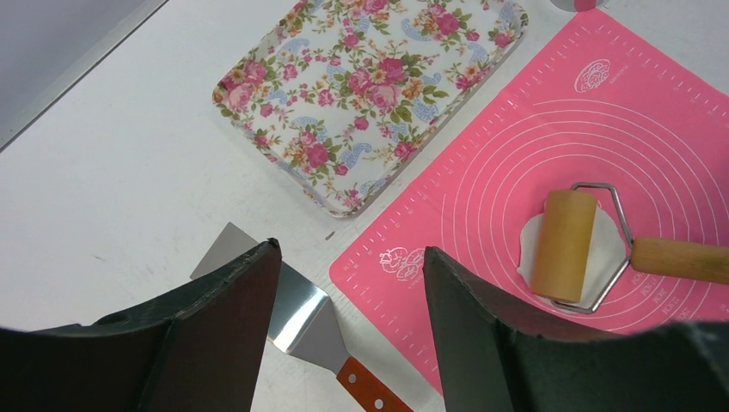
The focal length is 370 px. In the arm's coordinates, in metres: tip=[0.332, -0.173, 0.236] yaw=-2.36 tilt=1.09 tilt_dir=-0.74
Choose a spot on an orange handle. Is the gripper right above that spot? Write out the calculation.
Orange handle: pixel (373, 395)
Going straight down, the gripper lands at: (379, 272)
Offset right in the image ≈ -0.001 m
Offset up in the image ≈ -0.098 m
Image right, in the arm's axes = (cos(yaw), sin(yaw)) = (cos(-2.36), sin(-2.36)) = (-0.710, -0.704)
Image up, in the arm's axes = (-sin(yaw), cos(yaw)) = (0.704, -0.710)
Move = offset right × image right + offset up × image up = -0.001 × (-0.710, -0.704) + (-0.098) × (0.704, -0.710) = (-0.068, 0.070) m
New position = tip + move = (0.332, -0.173) + (-0.068, 0.070) = (0.264, -0.103) m
Distance to move = √((-0.068)² + 0.070²) = 0.098 m
Lined up (within 0.02 m)? 0.098 ≥ 0.02, so no
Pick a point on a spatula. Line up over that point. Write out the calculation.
Spatula: pixel (304, 334)
Going straight down, the gripper lands at: (379, 272)
Offset right in the image ≈ -0.073 m
Offset up in the image ≈ -0.060 m
Image right, in the arm's axes = (cos(yaw), sin(yaw)) = (cos(-2.36), sin(-2.36)) = (-0.710, -0.704)
Image up, in the arm's axes = (-sin(yaw), cos(yaw)) = (0.704, -0.710)
Move = offset right × image right + offset up × image up = -0.073 × (-0.710, -0.704) + (-0.060) × (0.704, -0.710) = (0.010, 0.094) m
New position = tip + move = (0.332, -0.173) + (0.010, 0.094) = (0.342, -0.079) m
Distance to move = √(0.010² + 0.094²) = 0.095 m
Already lined up (within 0.02 m)? 0.095 ≥ 0.02, so no
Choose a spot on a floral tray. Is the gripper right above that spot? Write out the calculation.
Floral tray: pixel (340, 94)
Going straight down, the gripper lands at: (379, 272)
Offset right in the image ≈ -0.042 m
Offset up in the image ≈ 0.188 m
Image right, in the arm's axes = (cos(yaw), sin(yaw)) = (cos(-2.36), sin(-2.36)) = (-0.710, -0.704)
Image up, in the arm's axes = (-sin(yaw), cos(yaw)) = (0.704, -0.710)
Move = offset right × image right + offset up × image up = -0.042 × (-0.710, -0.704) + 0.188 × (0.704, -0.710) = (0.162, -0.104) m
New position = tip + move = (0.332, -0.173) + (0.162, -0.104) = (0.494, -0.277) m
Distance to move = √(0.162² + (-0.104)²) = 0.193 m
Lined up (within 0.02 m)? 0.193 ≥ 0.02, so no
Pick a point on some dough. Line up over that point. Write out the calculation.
Dough: pixel (606, 255)
Going straight down, the gripper lands at: (379, 272)
Offset right in the image ≈ 0.213 m
Offset up in the image ≈ 0.017 m
Image right, in the arm's axes = (cos(yaw), sin(yaw)) = (cos(-2.36), sin(-2.36)) = (-0.710, -0.704)
Image up, in the arm's axes = (-sin(yaw), cos(yaw)) = (0.704, -0.710)
Move = offset right × image right + offset up × image up = 0.213 × (-0.710, -0.704) + 0.017 × (0.704, -0.710) = (-0.139, -0.162) m
New position = tip + move = (0.332, -0.173) + (-0.139, -0.162) = (0.193, -0.335) m
Distance to move = √((-0.139)² + (-0.162)²) = 0.213 m
Already lined up (within 0.02 m)? 0.213 ≥ 0.02, so no
